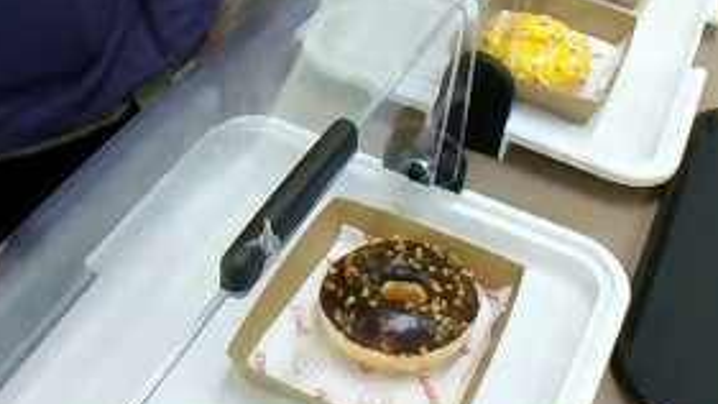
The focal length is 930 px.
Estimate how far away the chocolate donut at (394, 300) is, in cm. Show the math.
Physical size ≈ 9.2 cm
Edges: (320, 305), (479, 305)
Size in the image = 479 - 320 = 159 px
Distance from the camera = focal length · physical size / size in the image = 930 · 9.2 / 159 = 53.8 cm
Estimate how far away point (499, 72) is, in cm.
62.7
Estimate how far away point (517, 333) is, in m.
0.555
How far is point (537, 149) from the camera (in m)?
0.653
